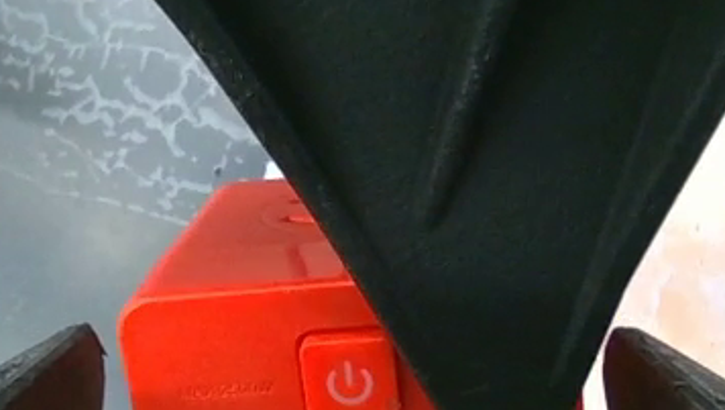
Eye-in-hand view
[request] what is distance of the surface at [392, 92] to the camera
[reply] About 9 cm.
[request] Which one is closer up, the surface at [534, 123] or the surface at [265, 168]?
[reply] The surface at [534, 123].
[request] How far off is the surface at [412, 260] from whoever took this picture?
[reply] About 10 cm.
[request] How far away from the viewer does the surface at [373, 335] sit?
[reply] About 11 cm.
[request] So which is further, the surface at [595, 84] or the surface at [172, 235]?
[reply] The surface at [172, 235].
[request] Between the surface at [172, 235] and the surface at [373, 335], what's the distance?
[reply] About 37 cm.
